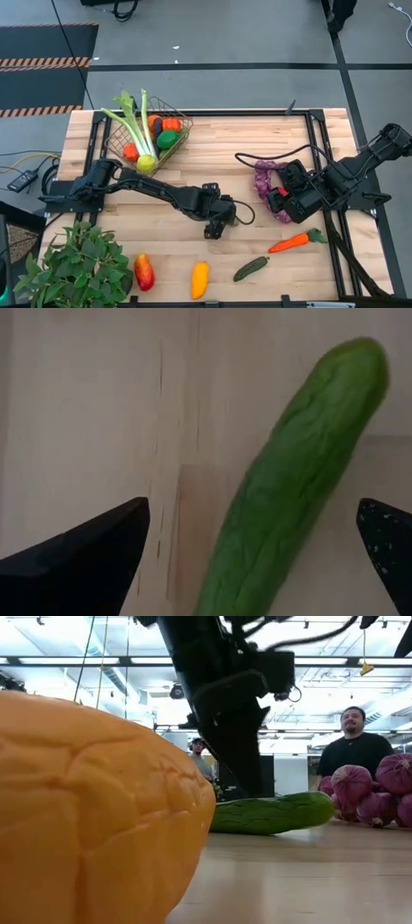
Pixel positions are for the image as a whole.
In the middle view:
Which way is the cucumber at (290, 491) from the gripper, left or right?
right
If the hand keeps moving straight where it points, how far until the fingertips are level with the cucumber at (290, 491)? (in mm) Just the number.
11
